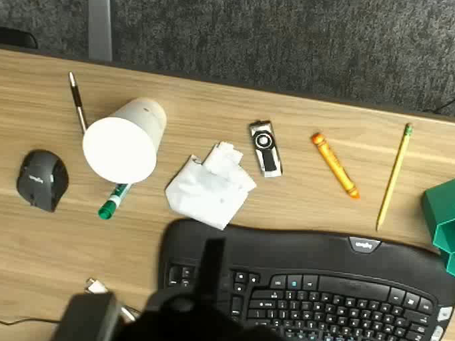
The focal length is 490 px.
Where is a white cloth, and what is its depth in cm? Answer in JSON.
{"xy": [210, 187], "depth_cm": 71.6}
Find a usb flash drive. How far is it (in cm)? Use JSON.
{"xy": [267, 149], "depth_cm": 67.8}
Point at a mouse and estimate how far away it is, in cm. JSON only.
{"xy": [43, 180], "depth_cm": 70.6}
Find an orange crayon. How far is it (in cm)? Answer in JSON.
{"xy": [335, 166], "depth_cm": 67.8}
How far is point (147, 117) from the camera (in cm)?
61.5
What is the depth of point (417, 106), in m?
1.338
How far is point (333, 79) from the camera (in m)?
1.325
